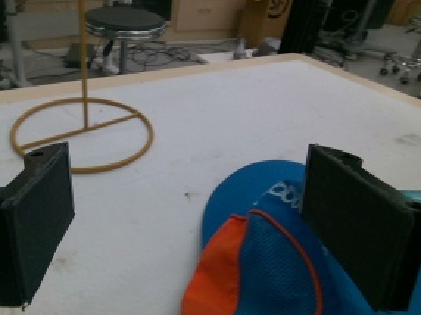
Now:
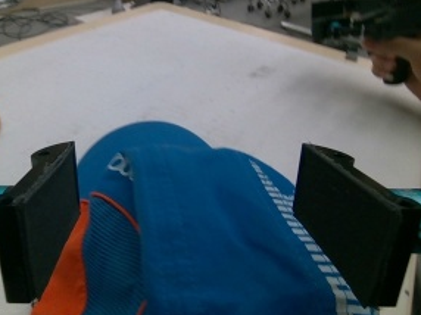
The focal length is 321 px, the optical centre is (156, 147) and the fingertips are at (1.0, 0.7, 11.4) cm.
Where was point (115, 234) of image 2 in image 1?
[277, 250]
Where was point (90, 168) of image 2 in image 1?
[238, 189]
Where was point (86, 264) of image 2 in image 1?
[242, 269]
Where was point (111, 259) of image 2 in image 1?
[271, 271]
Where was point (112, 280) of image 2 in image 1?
[272, 288]
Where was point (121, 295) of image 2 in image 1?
[282, 303]
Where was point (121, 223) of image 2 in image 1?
[283, 241]
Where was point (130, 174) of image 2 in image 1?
[292, 201]
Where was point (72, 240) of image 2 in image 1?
[227, 246]
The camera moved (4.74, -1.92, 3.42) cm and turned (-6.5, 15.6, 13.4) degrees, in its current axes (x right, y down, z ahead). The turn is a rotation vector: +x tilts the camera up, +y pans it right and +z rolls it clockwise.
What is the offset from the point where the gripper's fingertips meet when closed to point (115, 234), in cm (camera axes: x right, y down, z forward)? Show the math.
Match in image 1: (277, 250)
Lens distortion: small
With the camera's turn undone = (277, 250) rotated by (6.5, -15.6, -13.4) degrees = (198, 188)
Parallax in x = 198 - 115 = 83 px
Pixels from centre = 198 - 156 = 42 px
Depth = (focal length * move right - pixels from centre * move ahead) / parallax = (321 * 4.74 - 42 * 3.42) / 83 = (1521.54 - 143.64) / 83 = 1377.9 / 83 = 16.6 cm
Right of the camera = (x - centre x) * depth / focal length = (115 - 156) * 16.6 / 321 = -2.1 cm
Down from the camera = (y - centre y) * depth / focal length = (234 - 147) * 16.6 / 321 = 4.5 cm
Offset = (right, down, depth) - fingertips = (-2.1, 4.5, 16.6) - (1.0, 0.7, 11.4) = (-3.1, 3.8, 5.2) cm
Between the fingers? no
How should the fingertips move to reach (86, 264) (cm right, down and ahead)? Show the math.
Match in image 1: (242, 269)
Lens distortion: small
With the camera's turn undone = (242, 269) rotated by (6.5, -15.6, -13.4) degrees = (172, 213)
Parallax in x = 172 - 86 = 86 px
Pixels from centre = 172 - 156 = 16 px
Depth = (focal length * move right - pixels from centre * move ahead) / parallax = (321 * 4.74 - 16 * 3.42) / 86 = (1521.54 - 54.72) / 86 = 1466.82 / 86 = 17.1 cm
Right of the camera = (x - centre x) * depth / focal length = (86 - 156) * 17.1 / 321 = -3.7 cm
Down from the camera = (y - centre y) * depth / focal length = (264 - 147) * 17.1 / 321 = 6.2 cm
Offset = (right, down, depth) - fingertips = (-3.7, 6.2, 17.1) - (1.0, 0.7, 11.4) = (-4.7, 5.5, 5.7) cm
Between the fingers? no
